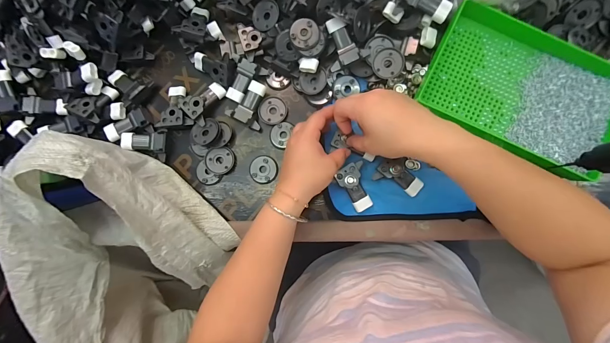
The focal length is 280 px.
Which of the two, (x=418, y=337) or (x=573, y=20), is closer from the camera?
(x=418, y=337)

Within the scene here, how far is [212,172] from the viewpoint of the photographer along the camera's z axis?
0.419 meters

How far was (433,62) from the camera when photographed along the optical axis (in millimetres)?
384

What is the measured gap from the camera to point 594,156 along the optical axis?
28.6cm

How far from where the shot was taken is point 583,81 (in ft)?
1.212

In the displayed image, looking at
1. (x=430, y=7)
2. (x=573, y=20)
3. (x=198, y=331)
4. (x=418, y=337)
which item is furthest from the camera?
(x=573, y=20)

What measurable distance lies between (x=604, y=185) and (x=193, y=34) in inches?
24.26

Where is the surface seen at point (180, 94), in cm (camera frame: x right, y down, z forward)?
(-19.2, -11.8, 43.0)

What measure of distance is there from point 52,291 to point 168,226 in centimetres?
25.7

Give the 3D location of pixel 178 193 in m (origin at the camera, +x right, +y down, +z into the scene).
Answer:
(-0.186, 0.032, 0.412)

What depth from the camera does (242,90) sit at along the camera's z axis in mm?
423

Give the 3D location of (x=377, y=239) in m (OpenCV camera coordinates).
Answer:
(0.102, 0.095, 0.393)

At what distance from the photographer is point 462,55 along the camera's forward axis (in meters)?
0.381

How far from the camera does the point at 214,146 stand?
1.370 feet

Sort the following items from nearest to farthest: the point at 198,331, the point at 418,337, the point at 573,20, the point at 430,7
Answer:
the point at 418,337, the point at 198,331, the point at 430,7, the point at 573,20

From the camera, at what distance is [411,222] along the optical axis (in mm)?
385

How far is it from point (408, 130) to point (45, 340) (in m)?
0.614

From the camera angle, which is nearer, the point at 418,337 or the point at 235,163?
the point at 418,337

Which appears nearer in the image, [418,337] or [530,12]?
[418,337]

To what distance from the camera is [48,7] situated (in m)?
0.374

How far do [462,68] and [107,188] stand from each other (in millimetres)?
472

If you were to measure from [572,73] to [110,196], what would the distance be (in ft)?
1.975

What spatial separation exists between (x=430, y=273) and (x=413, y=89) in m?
0.263
